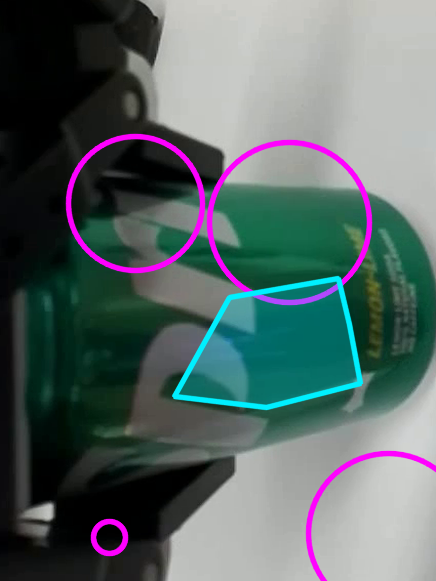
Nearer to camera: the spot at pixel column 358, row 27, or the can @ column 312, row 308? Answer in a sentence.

It's the can @ column 312, row 308.

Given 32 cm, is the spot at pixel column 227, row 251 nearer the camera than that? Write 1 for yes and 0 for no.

1

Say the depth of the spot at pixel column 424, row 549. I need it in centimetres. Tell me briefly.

About 18.7 cm.

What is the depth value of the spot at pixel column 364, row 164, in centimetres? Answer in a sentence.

The camera is 20.7 cm from the spot at pixel column 364, row 164.

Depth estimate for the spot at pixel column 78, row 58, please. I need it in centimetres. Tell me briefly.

About 11.1 cm from the camera.

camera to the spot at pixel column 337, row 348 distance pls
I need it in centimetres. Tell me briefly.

15.2 cm.

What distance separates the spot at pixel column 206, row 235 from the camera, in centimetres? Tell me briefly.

14.0 cm from the camera.

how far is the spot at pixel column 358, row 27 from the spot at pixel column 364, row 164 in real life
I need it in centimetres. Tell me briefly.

Around 4.2 cm.

